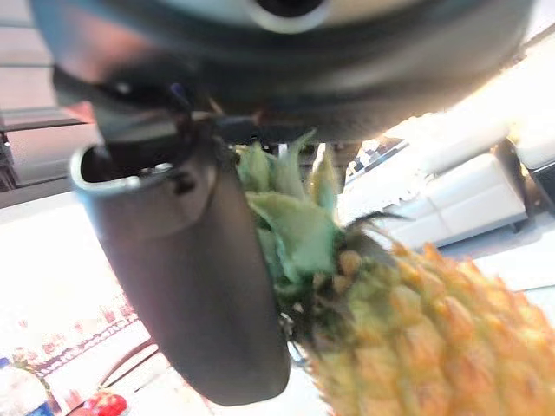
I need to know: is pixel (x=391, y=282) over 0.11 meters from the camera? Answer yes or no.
no

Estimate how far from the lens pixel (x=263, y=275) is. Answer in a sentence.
It's 0.071 meters away.

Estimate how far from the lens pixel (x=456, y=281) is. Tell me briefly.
0.081 meters, roughly.

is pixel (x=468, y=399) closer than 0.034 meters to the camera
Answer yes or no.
no

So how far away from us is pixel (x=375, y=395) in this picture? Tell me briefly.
Estimated at 0.071 meters.

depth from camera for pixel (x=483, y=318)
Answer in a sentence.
Its depth is about 0.074 meters.

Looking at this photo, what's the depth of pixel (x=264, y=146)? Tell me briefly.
Somewhere near 0.077 meters.

